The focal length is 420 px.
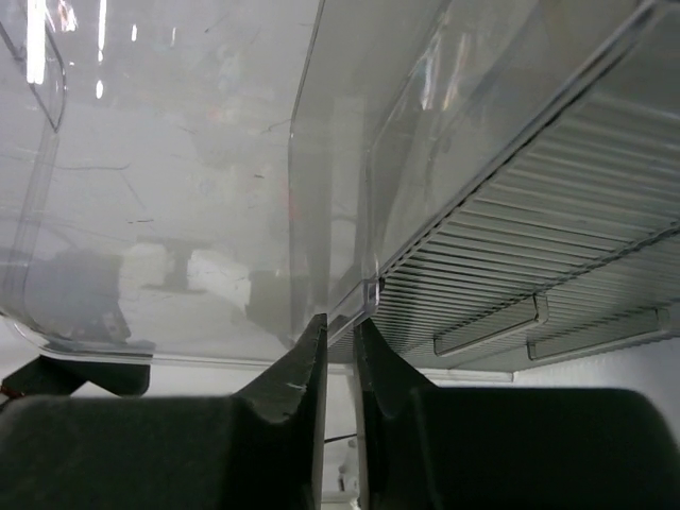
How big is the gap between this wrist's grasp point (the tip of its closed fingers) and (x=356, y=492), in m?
0.463

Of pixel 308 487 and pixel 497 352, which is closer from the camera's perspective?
pixel 308 487

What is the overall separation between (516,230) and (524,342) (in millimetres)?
110

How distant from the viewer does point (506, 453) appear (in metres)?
0.031

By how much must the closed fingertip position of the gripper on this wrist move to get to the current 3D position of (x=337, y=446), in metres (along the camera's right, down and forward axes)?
(-0.009, 0.247, 0.447)

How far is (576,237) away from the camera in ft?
0.301

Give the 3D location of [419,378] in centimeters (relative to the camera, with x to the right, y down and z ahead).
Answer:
(1.6, 2.6, 8.8)

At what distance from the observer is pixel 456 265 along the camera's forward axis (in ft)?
0.353

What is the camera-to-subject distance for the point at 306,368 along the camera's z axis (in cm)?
9.5

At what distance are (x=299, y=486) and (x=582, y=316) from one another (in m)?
0.123

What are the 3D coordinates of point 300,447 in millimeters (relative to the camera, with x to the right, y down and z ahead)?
(-7, 30, 65)

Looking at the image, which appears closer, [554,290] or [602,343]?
[554,290]

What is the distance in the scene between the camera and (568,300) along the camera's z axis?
0.130 m

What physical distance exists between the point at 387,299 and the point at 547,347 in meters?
0.098

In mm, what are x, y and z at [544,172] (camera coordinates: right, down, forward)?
(35, -15, 72)

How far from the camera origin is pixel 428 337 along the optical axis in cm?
17.0

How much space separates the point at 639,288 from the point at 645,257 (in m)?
0.025

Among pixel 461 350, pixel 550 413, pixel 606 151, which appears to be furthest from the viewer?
pixel 461 350

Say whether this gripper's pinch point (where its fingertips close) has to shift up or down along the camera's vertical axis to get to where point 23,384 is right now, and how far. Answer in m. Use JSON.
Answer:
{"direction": "down", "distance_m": 0.084}

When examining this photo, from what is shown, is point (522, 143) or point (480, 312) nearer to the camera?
point (522, 143)

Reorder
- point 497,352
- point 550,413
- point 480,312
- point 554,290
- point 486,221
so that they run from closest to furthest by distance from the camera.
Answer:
point 550,413
point 486,221
point 554,290
point 480,312
point 497,352

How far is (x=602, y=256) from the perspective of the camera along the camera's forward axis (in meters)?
0.100

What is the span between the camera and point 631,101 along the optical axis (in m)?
0.056

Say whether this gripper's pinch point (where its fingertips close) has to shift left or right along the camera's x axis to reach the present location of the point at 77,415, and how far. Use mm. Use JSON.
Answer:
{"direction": "left", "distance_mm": 20}

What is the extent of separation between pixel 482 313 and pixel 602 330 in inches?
2.11

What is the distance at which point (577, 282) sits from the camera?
0.115 m

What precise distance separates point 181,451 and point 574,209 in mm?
81
